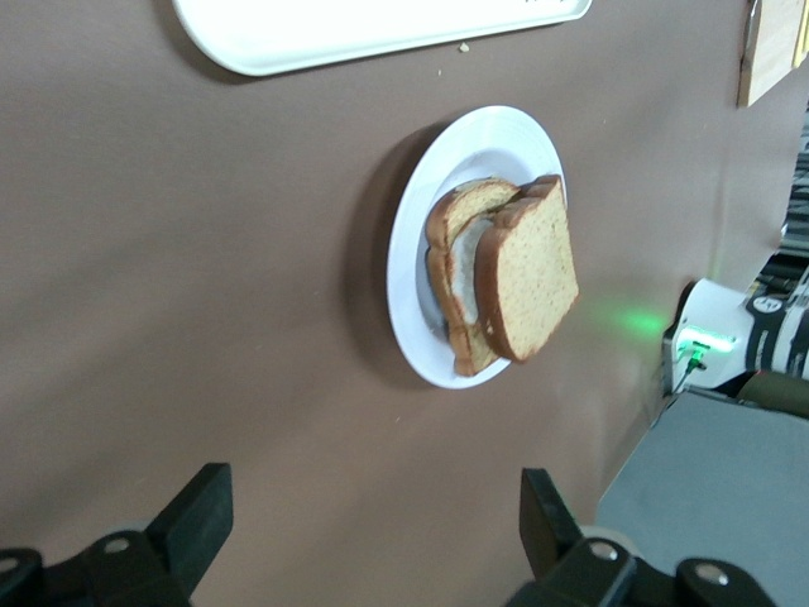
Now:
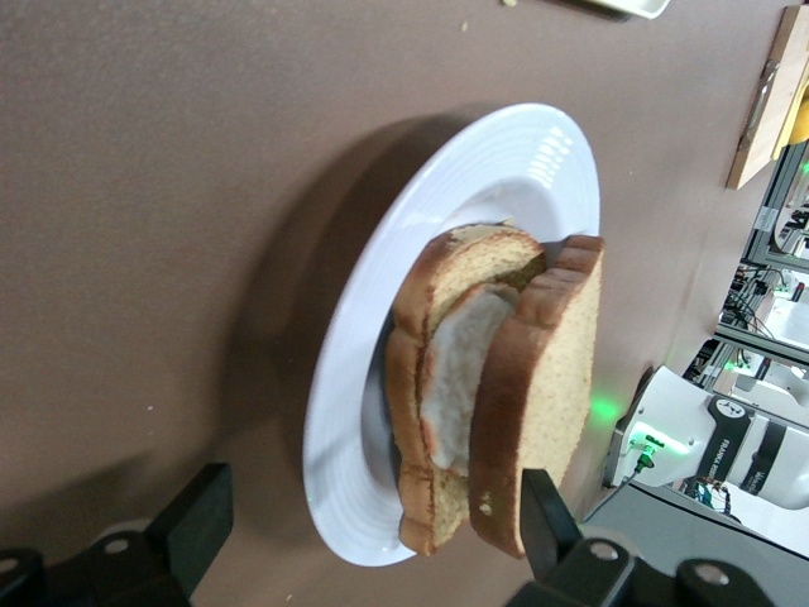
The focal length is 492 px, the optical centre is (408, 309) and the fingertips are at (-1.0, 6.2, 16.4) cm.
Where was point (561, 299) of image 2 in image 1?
[517, 212]
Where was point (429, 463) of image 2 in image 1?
[462, 322]
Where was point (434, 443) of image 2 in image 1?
[462, 308]
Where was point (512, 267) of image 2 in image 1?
[499, 203]
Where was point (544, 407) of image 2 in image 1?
[515, 273]
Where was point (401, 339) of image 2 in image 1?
[434, 253]
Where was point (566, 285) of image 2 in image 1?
[524, 205]
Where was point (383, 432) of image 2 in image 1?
[437, 314]
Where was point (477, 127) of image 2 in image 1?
[451, 127]
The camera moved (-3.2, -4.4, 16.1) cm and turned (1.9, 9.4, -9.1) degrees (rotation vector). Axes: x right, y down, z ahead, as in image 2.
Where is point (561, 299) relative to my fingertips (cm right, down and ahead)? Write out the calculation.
Match in image 1: (517, 212)
Lens distortion: small
With the camera's turn undone = (517, 212) rotated by (-1.9, -9.4, 9.1) degrees = (447, 243)
Shift in x = 447 - 561 = -114 px
Pixels from centre = 447 - 408 = 39 px
Depth = (focal length * move right - pixels from centre * move ahead) / shift = (492 * (-3.2) - 39 * 16.1) / (-114) = (-1574.4 - 627.9) / (-114) = -2202.3 / (-114) = 19.3 cm
Right of the camera = (x - centre x) * depth / focal length = (561 - 408) * 19.3 / 492 = 6.0 cm
Down from the camera = (y - centre y) * depth / focal length = (299 - 309) * 19.3 / 492 = -0.4 cm
Offset = (right, down, depth) - fingertips = (6.0, -0.4, 19.3) - (-1.0, 6.2, 16.4) = (7.0, -6.6, 2.9) cm
Between the fingers? no
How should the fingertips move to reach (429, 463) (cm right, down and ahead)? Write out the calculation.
Match in image 1: (462, 322)
Lens distortion: small
With the camera's turn undone = (462, 322) rotated by (-1.9, -9.4, 9.1) degrees = (377, 340)
Shift in y = 340 - 463 = -123 px
Pixels from centre = 340 - 309 = 31 px
Depth = (focal length * move down - pixels from centre * move ahead) / shift = (492 * (-4.4) - 31 * 16.1) / (-123) = (-2164.8 - 499.1) / (-123) = -2663.9 / (-123) = 21.7 cm
Right of the camera = (x - centre x) * depth / focal length = (429 - 408) * 21.7 / 492 = 0.9 cm
Down from the camera = (y - centre y) * depth / focal length = (463 - 309) * 21.7 / 492 = 6.8 cm
Offset = (right, down, depth) - fingertips = (0.9, 6.8, 21.7) - (-1.0, 6.2, 16.4) = (1.9, 0.6, 5.3) cm
Between the fingers? no
